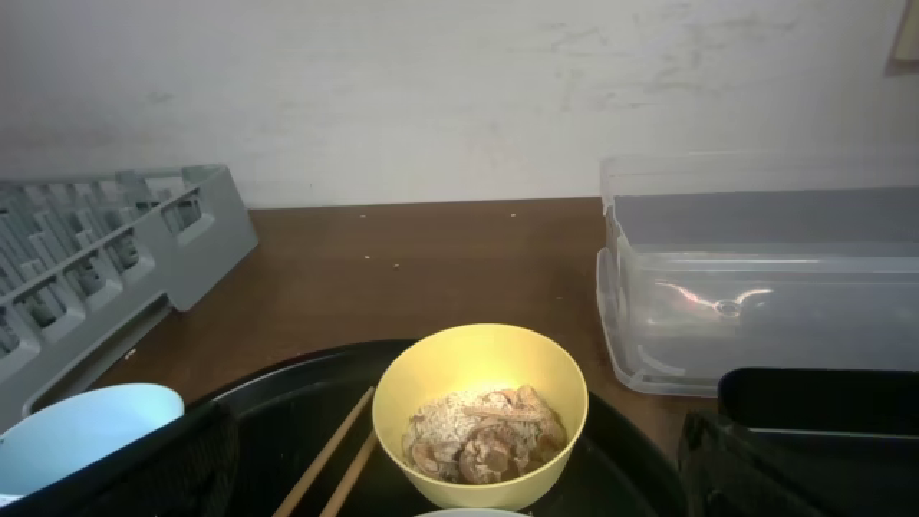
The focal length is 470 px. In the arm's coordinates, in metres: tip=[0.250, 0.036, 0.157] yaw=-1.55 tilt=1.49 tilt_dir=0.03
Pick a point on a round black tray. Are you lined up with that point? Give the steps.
Round black tray: at (292, 401)
Spot straight below the gripper: below the picture
Offset right in the picture ≈ -0.141 m
Offset up in the picture ≈ 0.180 m
Picture right, in the arm's axes = (cos(yaw), sin(yaw)) = (cos(-1.55), sin(-1.55)) = (0.021, -1.000)
Picture up, in the arm's axes = (-sin(yaw), cos(yaw)) = (1.000, 0.021)
Move = offset right × picture right + offset up × picture up = -0.141 × (0.021, -1.000) + 0.180 × (1.000, 0.021) = (0.177, 0.145) m
Target = tip + move = (0.250, 0.036) + (0.177, 0.145) = (0.427, 0.181) m
Length of the move = √(0.177² + 0.145²) = 0.229 m
Lined up (within 0.02 m)? 0.229 ≥ 0.02, so no
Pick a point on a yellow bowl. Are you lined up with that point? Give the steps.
Yellow bowl: at (474, 356)
Spot straight below the gripper: below the picture
Offset right in the picture ≈ -0.004 m
Offset up in the picture ≈ 0.164 m
Picture right, in the arm's axes = (cos(yaw), sin(yaw)) = (cos(-1.55), sin(-1.55)) = (0.021, -1.000)
Picture up, in the arm's axes = (-sin(yaw), cos(yaw)) = (1.000, 0.021)
Move = offset right × picture right + offset up × picture up = -0.004 × (0.021, -1.000) + 0.164 × (1.000, 0.021) = (0.164, 0.007) m
Target = tip + move = (0.250, 0.036) + (0.164, 0.007) = (0.414, 0.043) m
Length of the move = √(0.164² + 0.007²) = 0.164 m
Lined up (within 0.02 m)? 0.164 ≥ 0.02, so no
